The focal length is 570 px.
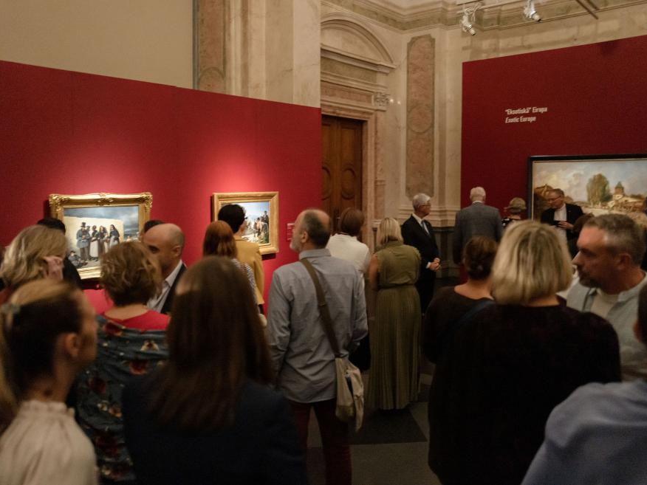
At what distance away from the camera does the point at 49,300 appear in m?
1.54

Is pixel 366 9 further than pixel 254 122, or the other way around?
pixel 366 9

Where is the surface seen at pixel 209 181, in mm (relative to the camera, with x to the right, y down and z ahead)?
(-1310, -703, 6565)

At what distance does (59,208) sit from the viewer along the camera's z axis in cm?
505

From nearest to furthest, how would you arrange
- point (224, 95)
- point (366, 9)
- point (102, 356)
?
point (102, 356) → point (224, 95) → point (366, 9)

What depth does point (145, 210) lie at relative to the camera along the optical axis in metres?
5.81

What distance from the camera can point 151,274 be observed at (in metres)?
2.40

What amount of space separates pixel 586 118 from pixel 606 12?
2720mm

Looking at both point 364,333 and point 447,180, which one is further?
point 447,180

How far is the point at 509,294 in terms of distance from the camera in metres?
2.15

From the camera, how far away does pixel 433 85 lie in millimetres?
12620

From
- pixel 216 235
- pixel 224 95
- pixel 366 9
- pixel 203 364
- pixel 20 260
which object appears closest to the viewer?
pixel 203 364

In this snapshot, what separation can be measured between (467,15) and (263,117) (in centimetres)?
480

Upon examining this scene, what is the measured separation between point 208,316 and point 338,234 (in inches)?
157

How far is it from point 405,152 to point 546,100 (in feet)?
12.1

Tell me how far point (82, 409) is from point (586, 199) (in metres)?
9.00

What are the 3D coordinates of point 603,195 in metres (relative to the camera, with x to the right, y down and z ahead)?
(4.50, -0.75, 9.30)

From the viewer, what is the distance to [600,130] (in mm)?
9430

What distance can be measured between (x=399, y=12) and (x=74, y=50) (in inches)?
297

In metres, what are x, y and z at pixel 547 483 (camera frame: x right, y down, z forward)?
(0.58, 0.63, 1.50)

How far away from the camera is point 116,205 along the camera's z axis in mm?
5524

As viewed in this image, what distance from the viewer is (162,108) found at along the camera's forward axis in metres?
5.93
